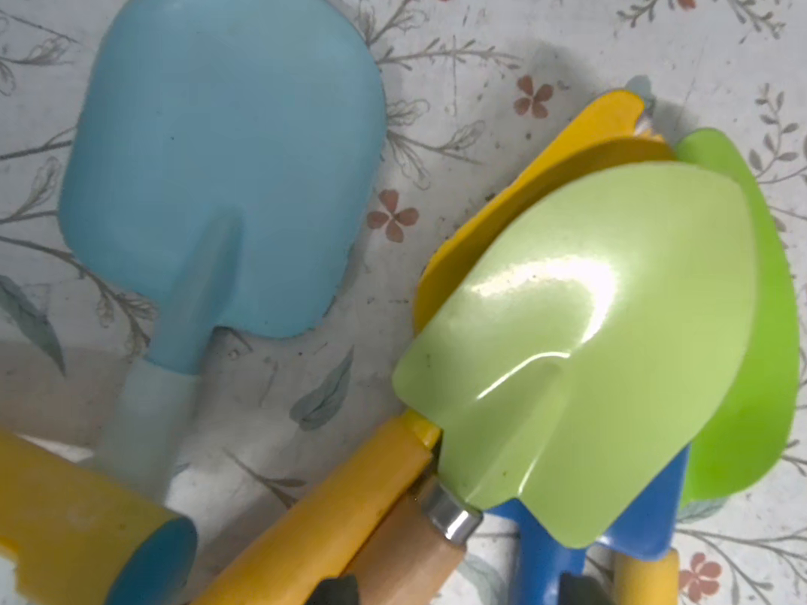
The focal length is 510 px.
Lining up with the pale green shovel seen at x=581, y=349 — what's the left/right and up/down move for the gripper? Answer in a sentence.
3.4 cm right and 2.3 cm up should do it.
Lining up with the light blue shovel seen at x=230, y=154 — what's the left/right and up/down move for the gripper? Answer in a sentence.
5.7 cm left and 6.4 cm up should do it.
Compute the distance along the gripper's forward axis from the finger tips to the light blue shovel seen at x=230, y=154. Tell me briefly.
7.3 cm more.
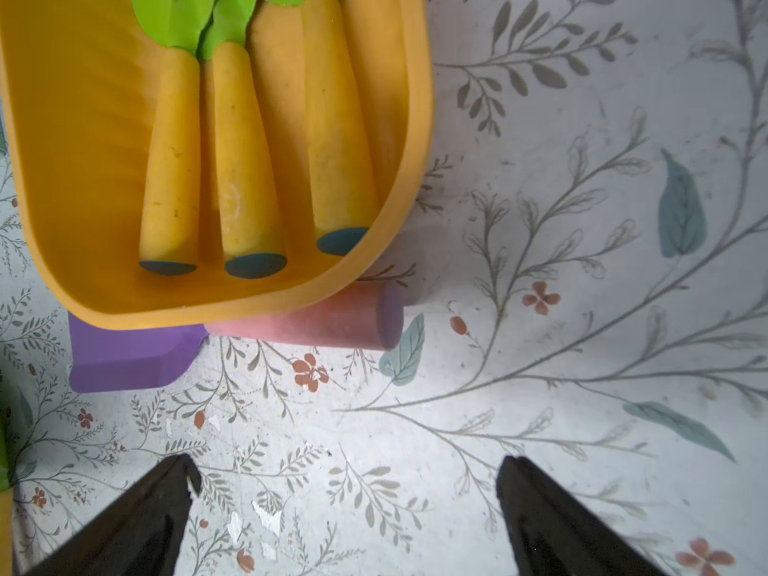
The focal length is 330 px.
Lining up with the box seen at x=63, y=151 — what's the left/right and up/down move for the gripper? Answer in a sentence.
12.8 cm left and 7.3 cm up should do it.
Compute the distance along the gripper's forward axis from the finger tips to the box seen at x=63, y=151. Tell me briefly.
9.1 cm more.
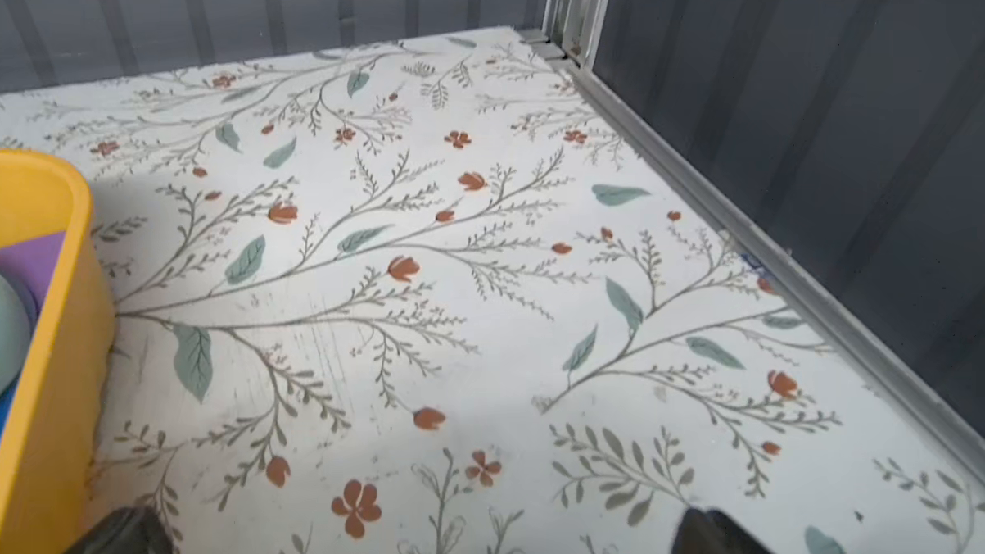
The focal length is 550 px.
Compute the distance along the gripper's forward axis from the finger tips to the storage box seen at x=62, y=424. Tell me briefly.
6.0 cm more.
